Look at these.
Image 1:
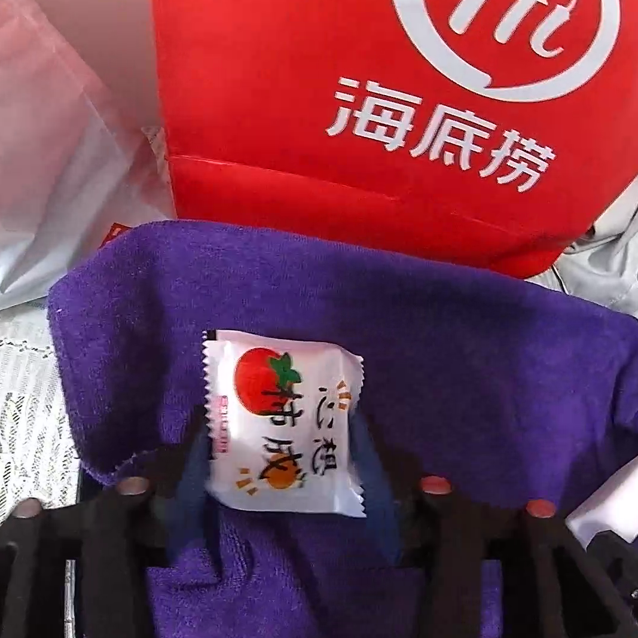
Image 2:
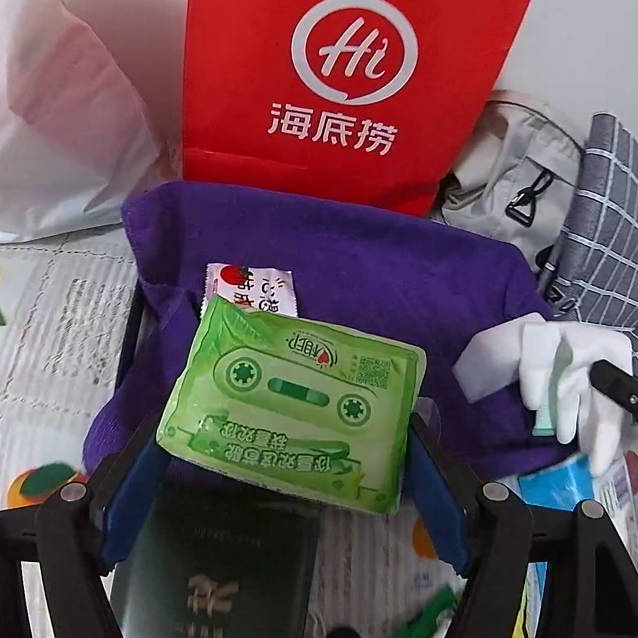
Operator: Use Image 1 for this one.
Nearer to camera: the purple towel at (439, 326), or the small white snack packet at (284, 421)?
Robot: small white snack packet
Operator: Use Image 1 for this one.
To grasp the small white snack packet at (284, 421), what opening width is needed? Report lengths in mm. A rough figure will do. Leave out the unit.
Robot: 45
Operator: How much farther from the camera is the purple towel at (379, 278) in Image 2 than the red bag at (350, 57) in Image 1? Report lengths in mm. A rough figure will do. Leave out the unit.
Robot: 192
